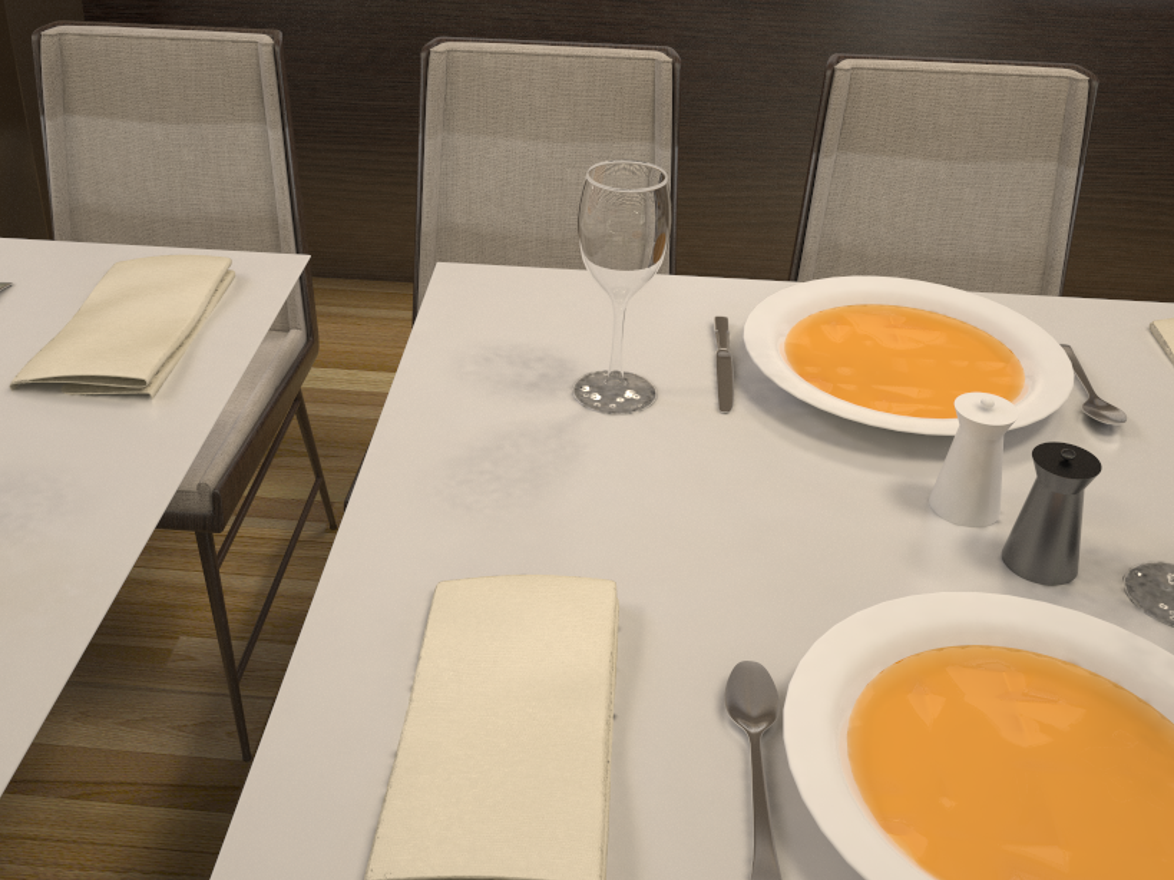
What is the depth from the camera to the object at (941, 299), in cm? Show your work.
Opposite edges: (744, 328), (1073, 382)
True size parallel to the image plane: about 33.7 cm
Apparent size = sqrt((1073 - 744)^2 + (382 - 328)^2) = 333 px
Focal length: about 1270 px
Distance from the camera = focal length * true size / apparent size = 1270 * 33.7 / 333 = 128.5 cm
